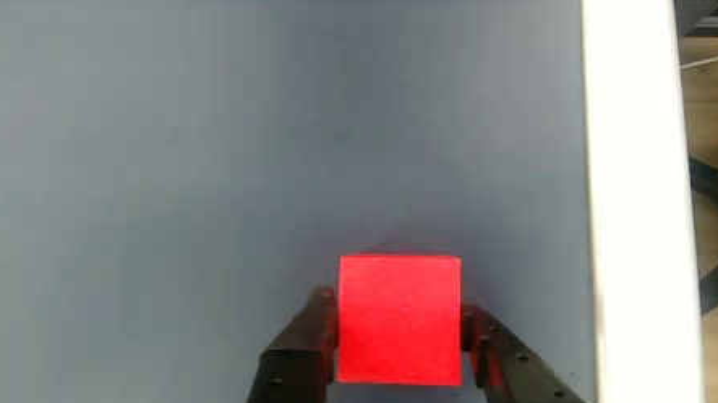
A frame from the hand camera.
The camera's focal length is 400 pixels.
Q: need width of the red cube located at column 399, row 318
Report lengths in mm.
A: 38 mm
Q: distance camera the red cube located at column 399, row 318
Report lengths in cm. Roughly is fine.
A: 12 cm
